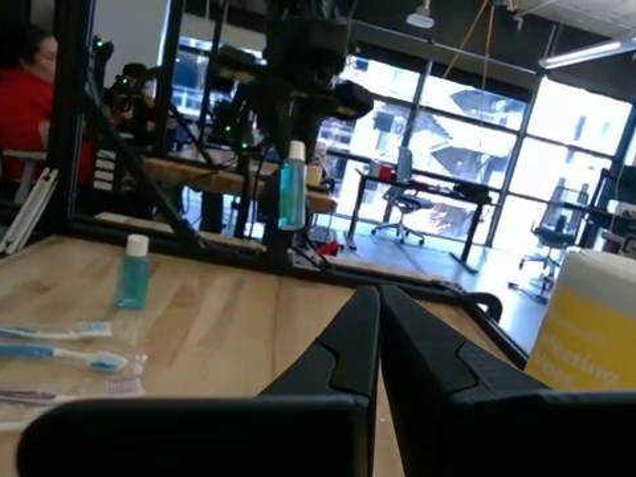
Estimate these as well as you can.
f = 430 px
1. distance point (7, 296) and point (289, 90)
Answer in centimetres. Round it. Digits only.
39
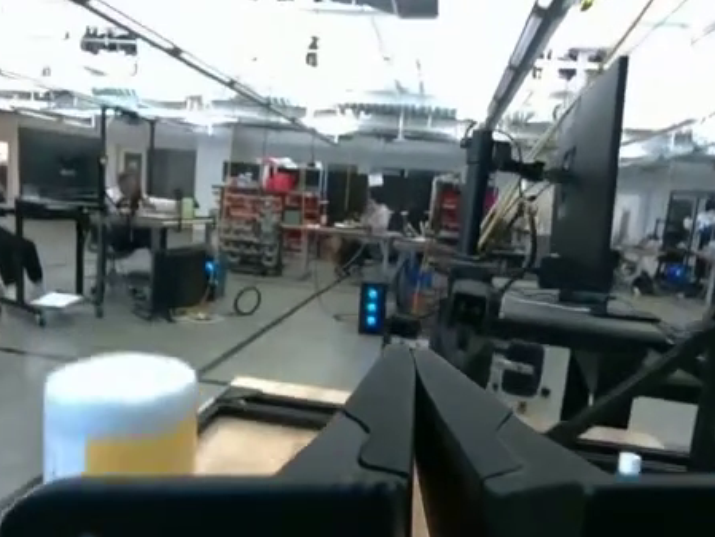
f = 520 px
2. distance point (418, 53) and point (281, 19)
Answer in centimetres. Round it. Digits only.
112
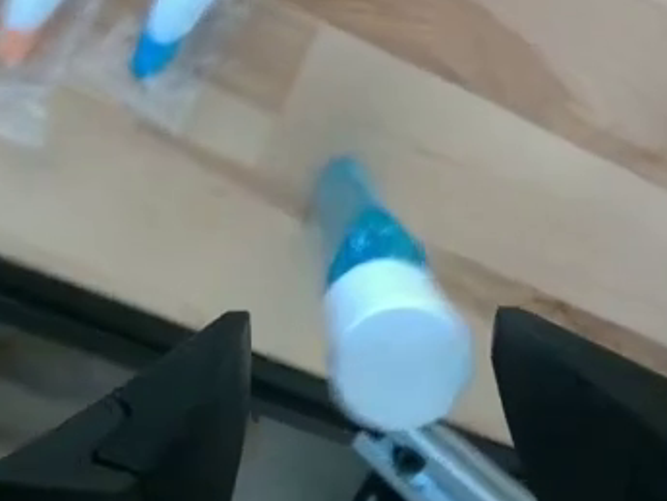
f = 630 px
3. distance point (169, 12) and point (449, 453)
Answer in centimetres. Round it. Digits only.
16
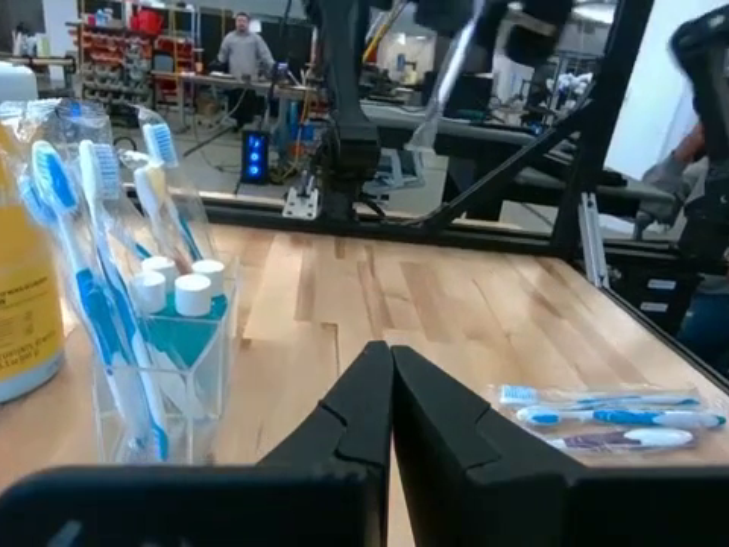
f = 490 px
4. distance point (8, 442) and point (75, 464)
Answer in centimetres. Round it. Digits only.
5
